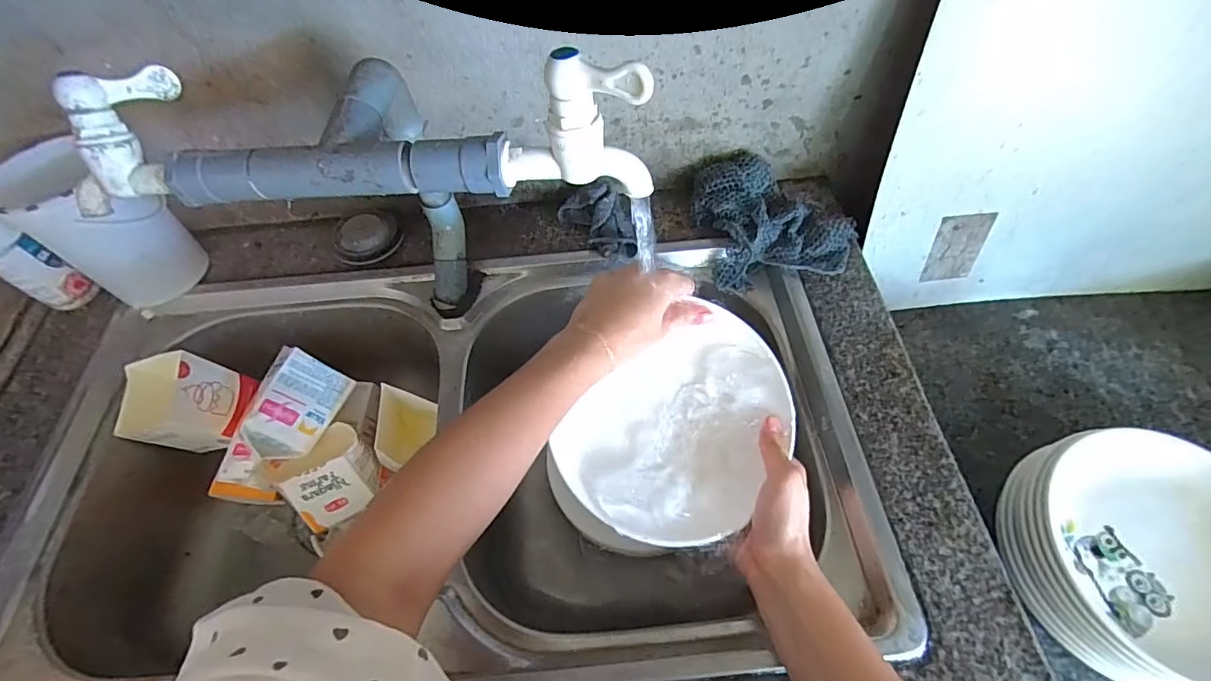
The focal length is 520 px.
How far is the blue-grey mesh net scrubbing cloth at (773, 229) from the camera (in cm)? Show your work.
Endpoints: (692, 220), (853, 220)
Real span ≈ 17.9 cm
Span in the image = 853 - 692 = 161 px
Depth = focal length · real span / span in the image = 520 · 17.9 / 161 = 57.8 cm
